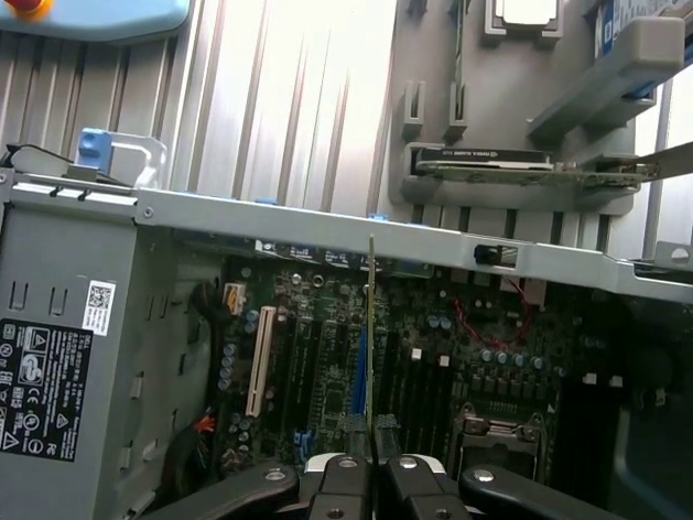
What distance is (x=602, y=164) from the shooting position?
333 mm

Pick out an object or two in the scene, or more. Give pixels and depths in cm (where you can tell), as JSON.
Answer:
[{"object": "motherboard", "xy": [305, 350], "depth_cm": 35.0}, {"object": "ram", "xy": [371, 316]}, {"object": "open case", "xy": [327, 223], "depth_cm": 20.5}]

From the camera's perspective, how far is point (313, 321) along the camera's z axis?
1.151 feet

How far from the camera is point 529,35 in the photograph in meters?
0.37

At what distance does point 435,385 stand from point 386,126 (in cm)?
22.1

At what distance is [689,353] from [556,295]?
9.3 cm

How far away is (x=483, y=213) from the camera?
0.38 m

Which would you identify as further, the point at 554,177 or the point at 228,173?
the point at 228,173

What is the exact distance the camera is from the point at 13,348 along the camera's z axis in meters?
0.21

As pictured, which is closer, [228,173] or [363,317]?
[363,317]

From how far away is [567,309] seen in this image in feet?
1.14

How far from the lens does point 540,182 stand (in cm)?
32.3

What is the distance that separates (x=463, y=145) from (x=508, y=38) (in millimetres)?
102

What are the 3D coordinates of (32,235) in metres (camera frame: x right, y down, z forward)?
(-0.155, -0.012, 0.212)

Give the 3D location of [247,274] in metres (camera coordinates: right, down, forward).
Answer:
(-0.081, 0.012, 0.355)

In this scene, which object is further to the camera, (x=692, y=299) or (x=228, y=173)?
(x=228, y=173)

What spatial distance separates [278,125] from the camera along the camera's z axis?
1.249 feet

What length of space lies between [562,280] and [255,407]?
24.3cm
